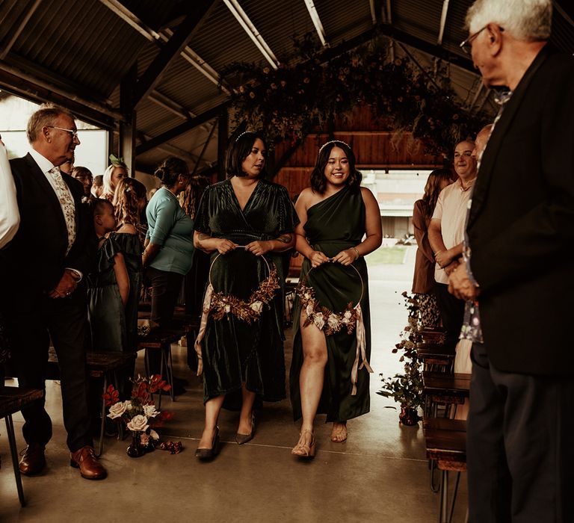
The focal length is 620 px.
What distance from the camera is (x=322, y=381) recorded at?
11.7 feet

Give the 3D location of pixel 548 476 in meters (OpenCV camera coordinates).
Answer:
(0.63, 0.52, 1.50)

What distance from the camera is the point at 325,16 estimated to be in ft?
34.7

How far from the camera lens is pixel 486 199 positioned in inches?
63.1

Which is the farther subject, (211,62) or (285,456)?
(211,62)

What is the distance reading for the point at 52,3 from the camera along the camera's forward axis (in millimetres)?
5711

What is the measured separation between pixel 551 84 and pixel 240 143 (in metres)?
2.27

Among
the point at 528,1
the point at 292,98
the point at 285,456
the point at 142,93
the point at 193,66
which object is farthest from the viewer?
the point at 193,66

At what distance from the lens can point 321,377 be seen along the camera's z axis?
11.7ft

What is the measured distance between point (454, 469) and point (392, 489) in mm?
927

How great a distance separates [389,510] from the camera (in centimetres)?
280

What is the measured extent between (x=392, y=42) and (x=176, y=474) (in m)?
11.5

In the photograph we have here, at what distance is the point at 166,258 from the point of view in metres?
4.73

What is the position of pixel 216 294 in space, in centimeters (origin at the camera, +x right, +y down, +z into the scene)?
(-40, 19, 355)

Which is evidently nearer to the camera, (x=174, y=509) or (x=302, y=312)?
(x=174, y=509)

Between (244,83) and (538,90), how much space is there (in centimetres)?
457

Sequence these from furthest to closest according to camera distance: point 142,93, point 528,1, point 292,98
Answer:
point 142,93
point 292,98
point 528,1

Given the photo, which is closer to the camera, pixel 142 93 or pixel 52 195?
pixel 52 195

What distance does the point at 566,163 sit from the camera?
1418 millimetres

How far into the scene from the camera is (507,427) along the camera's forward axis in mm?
1587

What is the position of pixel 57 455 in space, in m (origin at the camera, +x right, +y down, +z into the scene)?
(-1.24, 1.05, 3.37)

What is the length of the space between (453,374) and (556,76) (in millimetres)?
1968

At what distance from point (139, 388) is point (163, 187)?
6.11 feet
